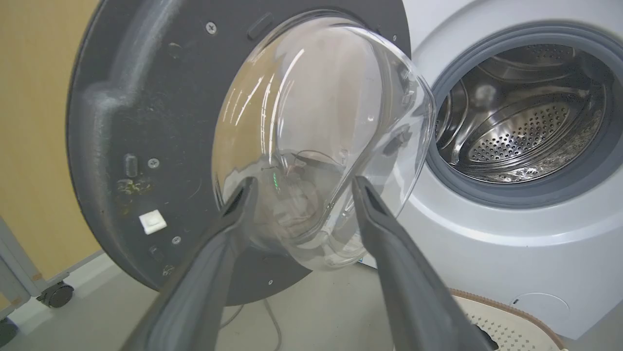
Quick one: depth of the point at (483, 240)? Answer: about 51.6 cm
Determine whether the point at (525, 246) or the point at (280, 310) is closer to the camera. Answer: the point at (525, 246)
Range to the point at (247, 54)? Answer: about 20.1 cm
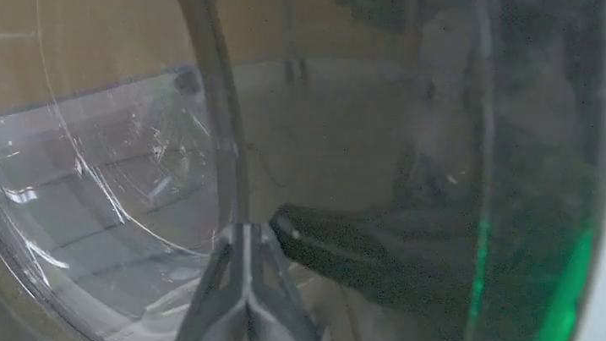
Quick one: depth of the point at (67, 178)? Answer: about 30.6 cm
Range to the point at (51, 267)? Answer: about 29.5 cm
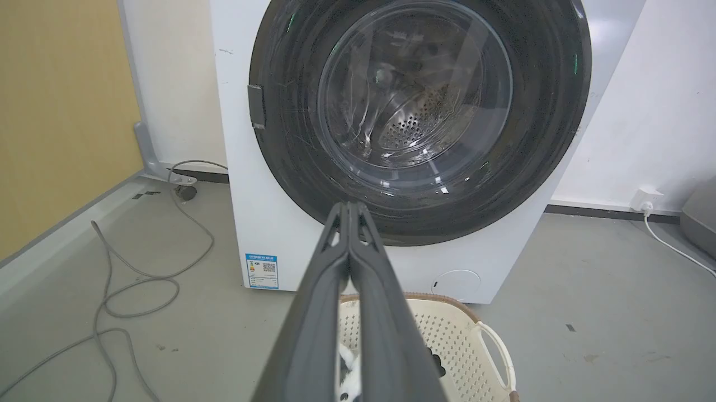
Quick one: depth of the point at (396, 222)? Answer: about 50.6 cm
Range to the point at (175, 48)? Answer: about 86.5 cm
